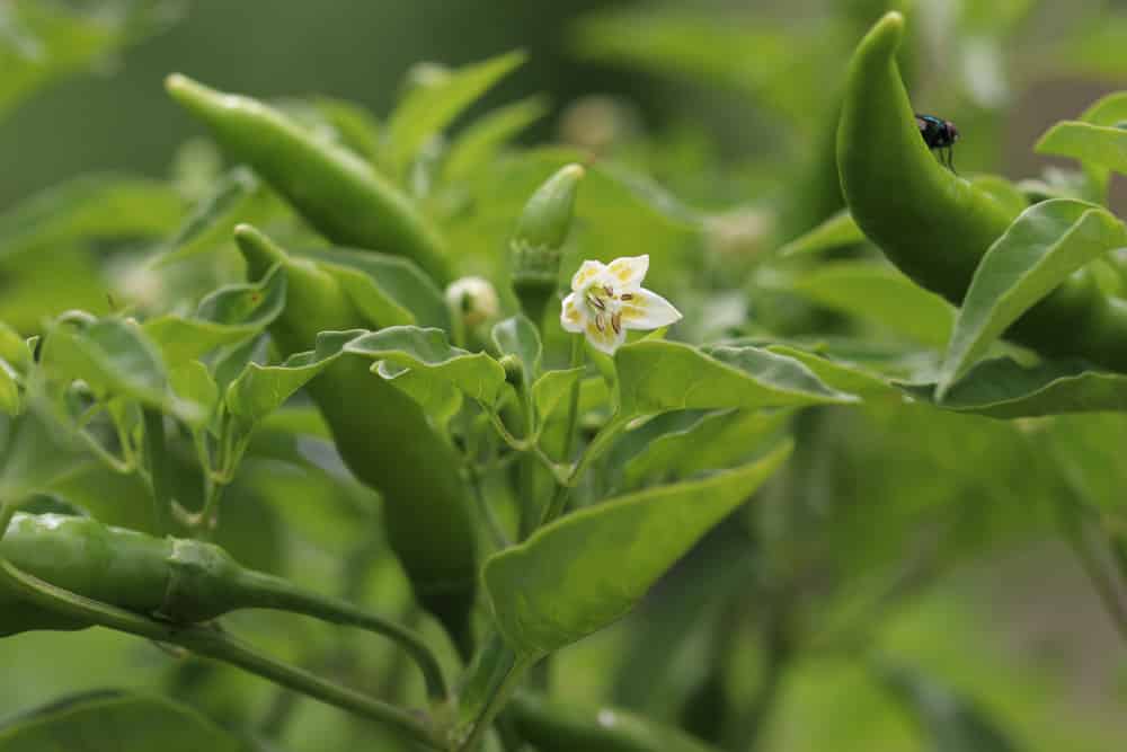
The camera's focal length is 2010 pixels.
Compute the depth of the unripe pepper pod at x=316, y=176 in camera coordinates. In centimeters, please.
about 39.0cm

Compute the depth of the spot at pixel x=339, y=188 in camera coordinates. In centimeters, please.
about 39.0cm

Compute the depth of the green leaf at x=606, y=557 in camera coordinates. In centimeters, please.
about 31.1cm

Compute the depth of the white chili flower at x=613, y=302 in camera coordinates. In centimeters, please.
about 33.5cm

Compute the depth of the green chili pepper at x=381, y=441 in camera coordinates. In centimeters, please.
about 35.7cm

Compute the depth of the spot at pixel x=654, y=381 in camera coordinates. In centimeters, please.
about 31.9cm

